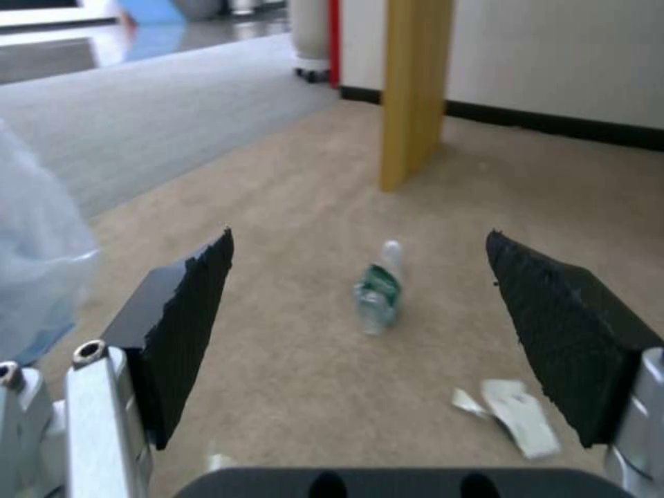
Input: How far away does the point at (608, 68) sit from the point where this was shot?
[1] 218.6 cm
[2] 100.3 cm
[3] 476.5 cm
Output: 2
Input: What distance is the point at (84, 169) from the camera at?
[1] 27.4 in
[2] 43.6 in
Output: 2
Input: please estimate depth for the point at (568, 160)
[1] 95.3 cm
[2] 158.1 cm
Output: 1
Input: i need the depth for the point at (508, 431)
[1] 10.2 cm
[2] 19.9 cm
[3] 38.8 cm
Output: 3
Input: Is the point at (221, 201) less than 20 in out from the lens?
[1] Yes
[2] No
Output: 2
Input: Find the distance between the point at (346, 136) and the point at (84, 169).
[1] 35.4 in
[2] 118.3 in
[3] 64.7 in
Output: 1
